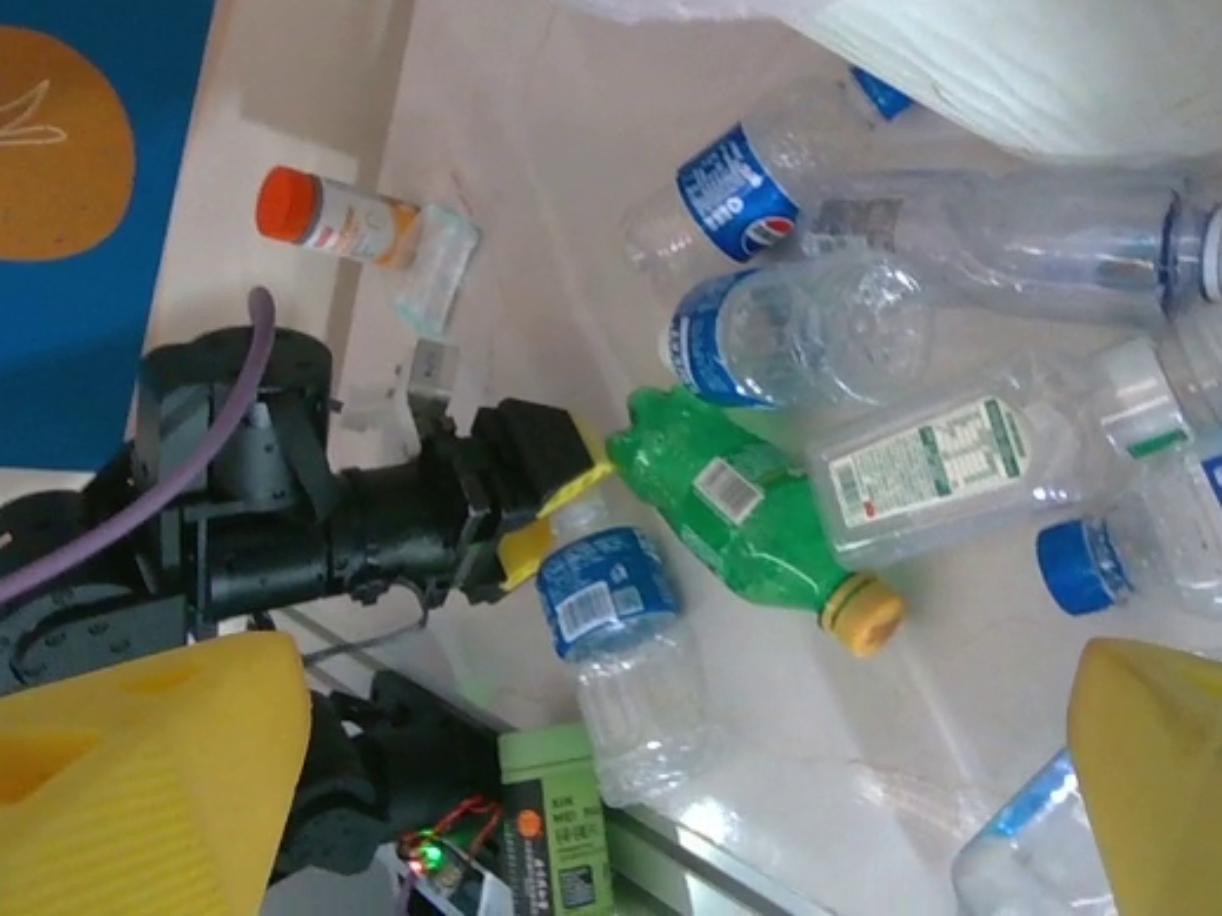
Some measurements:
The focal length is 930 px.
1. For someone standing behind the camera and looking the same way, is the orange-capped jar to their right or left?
left
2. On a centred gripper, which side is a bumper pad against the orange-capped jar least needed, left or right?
right
